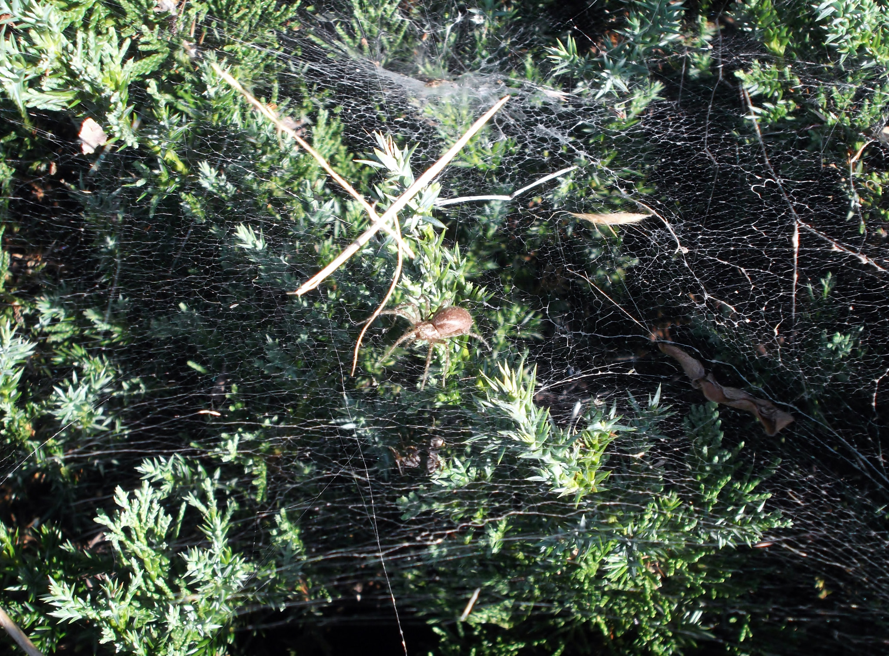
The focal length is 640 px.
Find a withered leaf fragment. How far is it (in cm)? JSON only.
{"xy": [727, 393], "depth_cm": 14.2}
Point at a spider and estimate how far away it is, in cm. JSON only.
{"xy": [434, 330], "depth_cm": 13.7}
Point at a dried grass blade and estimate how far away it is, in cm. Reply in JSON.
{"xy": [402, 199], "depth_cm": 13.3}
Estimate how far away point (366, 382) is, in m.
0.148
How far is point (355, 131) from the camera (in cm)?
18.6
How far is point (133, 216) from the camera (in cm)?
17.0
